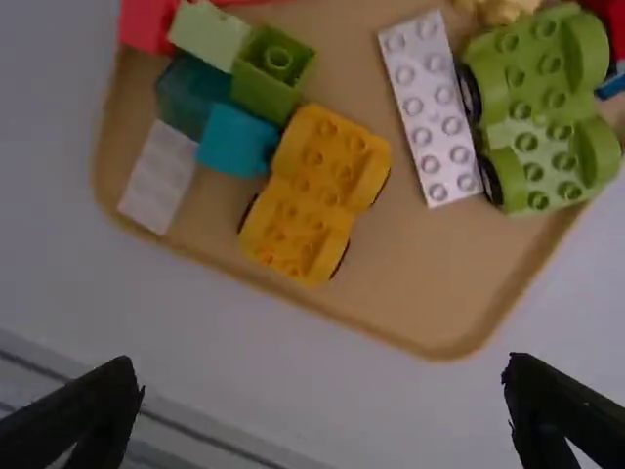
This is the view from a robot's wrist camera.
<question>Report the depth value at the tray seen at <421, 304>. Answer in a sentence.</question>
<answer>It's 24.9 cm away.</answer>
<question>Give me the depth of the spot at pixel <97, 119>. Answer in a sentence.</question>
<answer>It's roughly 22.5 cm from the lens.</answer>
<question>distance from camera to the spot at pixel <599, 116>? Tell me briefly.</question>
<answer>About 18.4 cm.</answer>
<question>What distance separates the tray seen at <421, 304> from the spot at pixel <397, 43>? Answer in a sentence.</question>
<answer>They're about 15.5 cm apart.</answer>
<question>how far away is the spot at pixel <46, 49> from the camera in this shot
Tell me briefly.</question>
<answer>Somewhere near 21.5 cm.</answer>
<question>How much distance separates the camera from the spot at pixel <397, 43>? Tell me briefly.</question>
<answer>Approximately 19.1 cm.</answer>
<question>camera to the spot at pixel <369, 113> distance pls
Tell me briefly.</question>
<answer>Looks like 21.1 cm.</answer>
